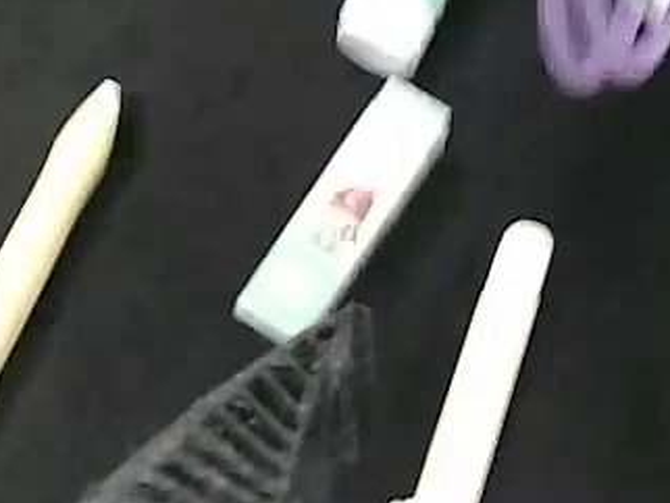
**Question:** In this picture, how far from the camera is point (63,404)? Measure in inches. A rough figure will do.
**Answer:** 9 in

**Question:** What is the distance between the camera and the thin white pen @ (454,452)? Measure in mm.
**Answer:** 200 mm

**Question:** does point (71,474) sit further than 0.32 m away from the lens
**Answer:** no

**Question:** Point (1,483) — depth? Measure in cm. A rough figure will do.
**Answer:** 22 cm

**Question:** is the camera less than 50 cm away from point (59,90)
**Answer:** yes

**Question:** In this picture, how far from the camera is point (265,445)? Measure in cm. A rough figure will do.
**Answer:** 11 cm

